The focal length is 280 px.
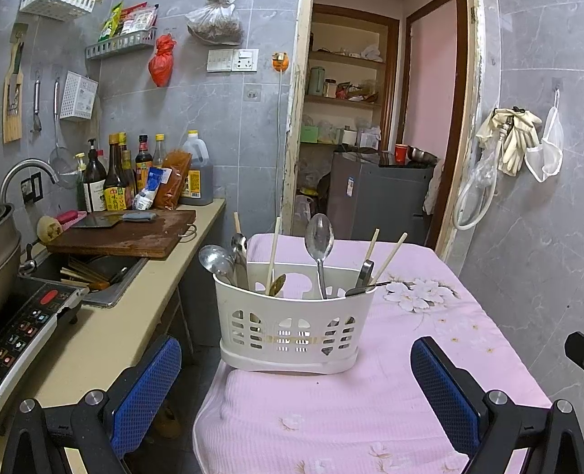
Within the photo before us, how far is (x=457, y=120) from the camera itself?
0.96m

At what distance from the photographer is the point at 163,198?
2.663 ft

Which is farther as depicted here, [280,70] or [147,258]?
[280,70]

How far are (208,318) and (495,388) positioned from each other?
1128mm

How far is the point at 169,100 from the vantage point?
0.82 metres

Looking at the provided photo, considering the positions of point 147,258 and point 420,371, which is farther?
point 147,258

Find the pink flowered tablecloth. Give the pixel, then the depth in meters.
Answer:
(466, 343), 0.376 meters

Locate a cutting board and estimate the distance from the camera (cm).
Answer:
[129, 238], 57.0 cm

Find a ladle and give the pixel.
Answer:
(215,260)

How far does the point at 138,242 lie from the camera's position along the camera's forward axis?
55.1 centimetres

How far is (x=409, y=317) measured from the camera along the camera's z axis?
0.44 metres

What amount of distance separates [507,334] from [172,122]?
56.62 inches

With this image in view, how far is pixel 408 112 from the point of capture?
1.79 m

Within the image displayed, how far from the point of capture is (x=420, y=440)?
223 mm

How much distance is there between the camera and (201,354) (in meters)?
1.21

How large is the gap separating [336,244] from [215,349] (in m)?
0.91

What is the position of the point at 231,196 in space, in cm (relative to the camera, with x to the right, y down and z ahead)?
(-21.8, -14.5, 97.9)

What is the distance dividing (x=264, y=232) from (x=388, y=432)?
0.86m

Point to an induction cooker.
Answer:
(7, 351)

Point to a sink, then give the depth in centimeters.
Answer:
(93, 274), 50.5 centimeters

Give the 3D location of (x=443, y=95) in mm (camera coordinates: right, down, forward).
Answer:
(873, -847, 1298)

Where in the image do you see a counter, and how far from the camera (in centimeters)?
(120, 337), 32.8 centimeters

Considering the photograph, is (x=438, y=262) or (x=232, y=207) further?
(x=232, y=207)
